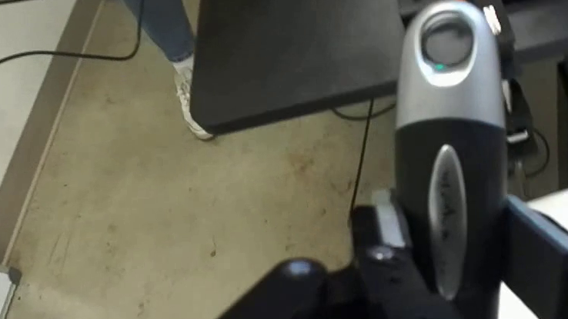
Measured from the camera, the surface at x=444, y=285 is 5.7 inches away.
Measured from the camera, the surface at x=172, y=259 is 62.6 inches away.
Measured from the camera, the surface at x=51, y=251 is 71.7 inches away.
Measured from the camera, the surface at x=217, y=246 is 60.6 inches away.
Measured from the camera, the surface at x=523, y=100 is 14.0 inches away.
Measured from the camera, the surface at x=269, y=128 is 64.8 inches away.
